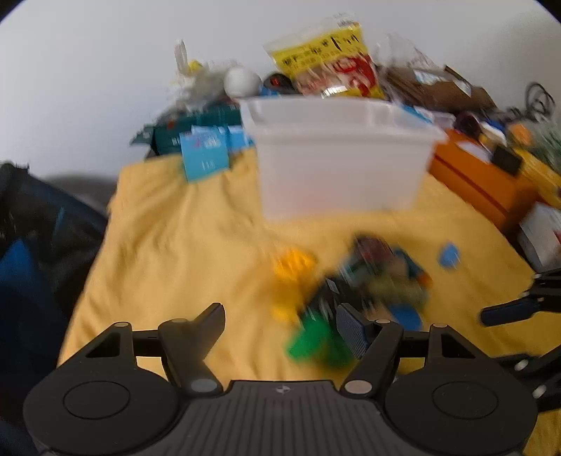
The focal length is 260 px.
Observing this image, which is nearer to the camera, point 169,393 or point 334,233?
point 169,393

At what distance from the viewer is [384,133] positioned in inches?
10.30

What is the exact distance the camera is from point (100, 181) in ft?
2.380

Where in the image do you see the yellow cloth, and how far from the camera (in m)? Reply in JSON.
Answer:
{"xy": [181, 245], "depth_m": 0.313}

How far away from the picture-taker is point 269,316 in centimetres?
24.0

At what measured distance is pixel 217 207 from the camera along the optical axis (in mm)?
361

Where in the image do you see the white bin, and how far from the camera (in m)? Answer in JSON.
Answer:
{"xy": [340, 162], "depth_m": 0.296}

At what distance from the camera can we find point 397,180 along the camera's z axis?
328mm

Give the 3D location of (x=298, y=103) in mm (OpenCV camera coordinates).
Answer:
(31, -240, 383)

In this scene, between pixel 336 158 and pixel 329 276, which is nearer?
pixel 329 276

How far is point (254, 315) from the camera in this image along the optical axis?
0.788 ft

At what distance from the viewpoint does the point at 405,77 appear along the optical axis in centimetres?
47.8

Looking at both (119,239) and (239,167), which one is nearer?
(119,239)

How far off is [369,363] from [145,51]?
827 mm

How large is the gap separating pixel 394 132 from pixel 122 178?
0.465 m

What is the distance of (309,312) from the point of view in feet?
0.726

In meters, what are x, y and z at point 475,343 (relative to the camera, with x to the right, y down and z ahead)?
(0.206, 0.099, 0.203)

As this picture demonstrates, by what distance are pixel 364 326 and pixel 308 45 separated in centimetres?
74.7

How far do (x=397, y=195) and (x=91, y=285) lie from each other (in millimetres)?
421
